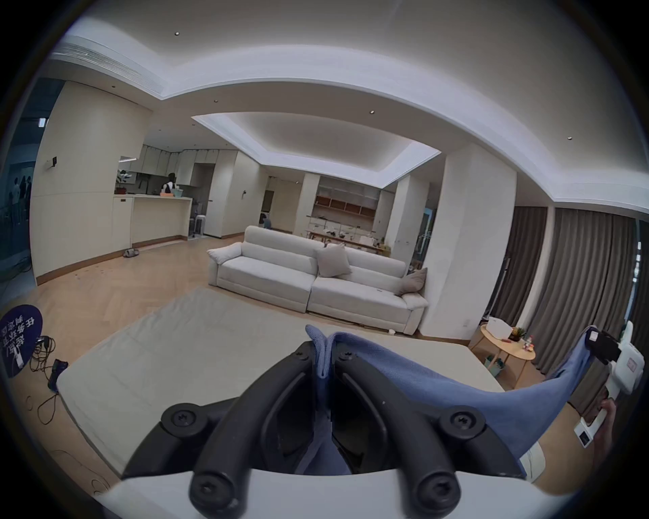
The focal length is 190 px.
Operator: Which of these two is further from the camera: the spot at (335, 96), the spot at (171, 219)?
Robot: Looks like the spot at (171, 219).
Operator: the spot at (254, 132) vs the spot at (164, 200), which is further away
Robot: The spot at (254, 132) is more distant.
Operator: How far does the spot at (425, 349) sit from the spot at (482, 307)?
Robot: Somewhere around 1.51m.
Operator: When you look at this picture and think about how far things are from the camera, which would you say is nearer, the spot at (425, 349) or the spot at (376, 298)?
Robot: The spot at (425, 349).
